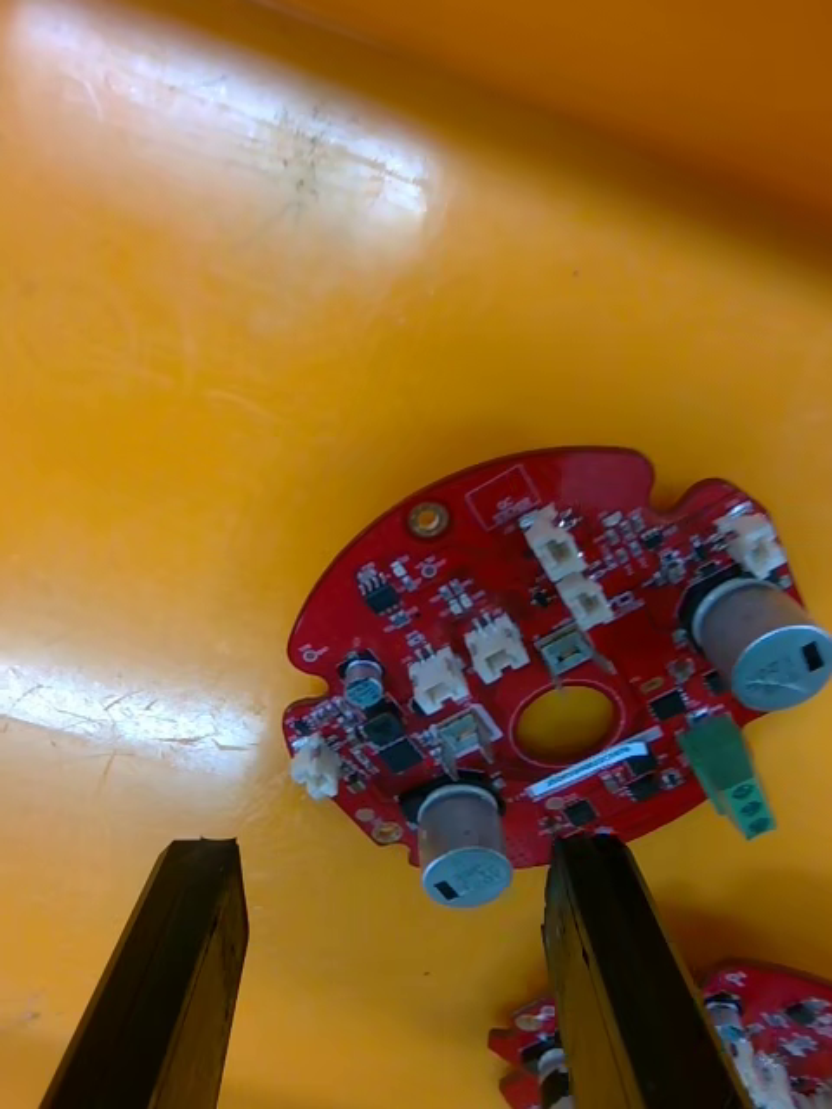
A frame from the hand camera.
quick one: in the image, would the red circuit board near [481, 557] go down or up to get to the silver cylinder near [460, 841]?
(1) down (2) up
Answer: (1) down
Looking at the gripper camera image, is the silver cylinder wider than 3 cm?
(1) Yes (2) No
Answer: (2) No
